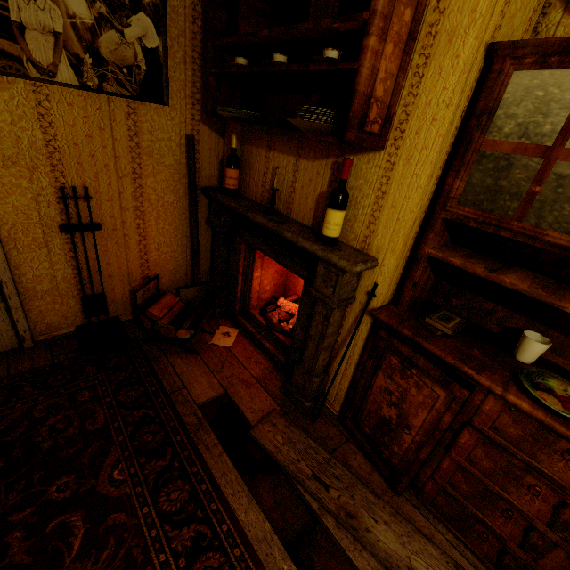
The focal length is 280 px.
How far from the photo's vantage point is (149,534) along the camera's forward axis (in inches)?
53.1

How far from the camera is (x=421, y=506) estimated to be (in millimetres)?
1657

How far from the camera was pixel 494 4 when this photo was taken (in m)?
1.06

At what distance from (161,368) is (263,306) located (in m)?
1.12

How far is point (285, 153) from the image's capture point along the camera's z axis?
198 centimetres

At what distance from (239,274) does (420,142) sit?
5.93 feet

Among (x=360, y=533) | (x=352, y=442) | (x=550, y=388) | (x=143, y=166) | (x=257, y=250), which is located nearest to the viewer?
(x=550, y=388)

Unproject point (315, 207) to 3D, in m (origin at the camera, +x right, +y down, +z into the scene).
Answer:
(0.20, -0.51, 1.86)

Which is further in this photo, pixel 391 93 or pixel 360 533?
pixel 360 533

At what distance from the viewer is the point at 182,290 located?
8.81 feet

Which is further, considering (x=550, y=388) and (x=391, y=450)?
(x=391, y=450)

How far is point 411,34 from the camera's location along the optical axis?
47.7 inches

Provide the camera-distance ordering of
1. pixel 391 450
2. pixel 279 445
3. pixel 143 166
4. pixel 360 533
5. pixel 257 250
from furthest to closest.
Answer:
pixel 257 250 > pixel 143 166 > pixel 279 445 > pixel 391 450 > pixel 360 533

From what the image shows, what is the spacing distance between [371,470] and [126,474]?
1440mm

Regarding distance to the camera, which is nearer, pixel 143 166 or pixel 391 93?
pixel 391 93

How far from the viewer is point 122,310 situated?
8.55 feet

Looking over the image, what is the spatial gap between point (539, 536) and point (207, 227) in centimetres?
294

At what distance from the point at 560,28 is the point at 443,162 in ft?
2.52

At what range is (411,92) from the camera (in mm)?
1297

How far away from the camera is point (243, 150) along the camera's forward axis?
91.5 inches

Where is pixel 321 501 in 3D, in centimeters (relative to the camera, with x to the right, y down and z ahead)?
(20, 120, 157)

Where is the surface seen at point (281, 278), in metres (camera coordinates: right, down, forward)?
(-0.03, -0.07, 2.99)

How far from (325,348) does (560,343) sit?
48.2 inches
